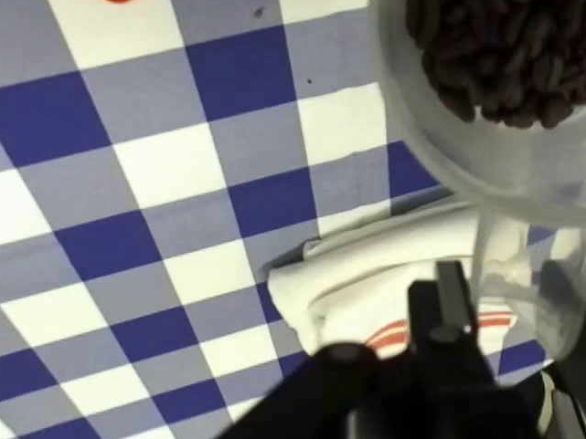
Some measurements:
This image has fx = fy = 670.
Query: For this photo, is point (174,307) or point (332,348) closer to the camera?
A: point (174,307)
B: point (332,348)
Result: B
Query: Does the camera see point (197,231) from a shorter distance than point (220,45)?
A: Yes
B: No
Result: B
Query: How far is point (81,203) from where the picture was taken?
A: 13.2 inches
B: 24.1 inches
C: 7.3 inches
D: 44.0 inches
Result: A
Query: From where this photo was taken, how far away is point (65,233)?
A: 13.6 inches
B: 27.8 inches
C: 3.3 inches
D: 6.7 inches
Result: A
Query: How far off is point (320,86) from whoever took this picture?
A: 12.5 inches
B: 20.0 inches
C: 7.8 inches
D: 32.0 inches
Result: A
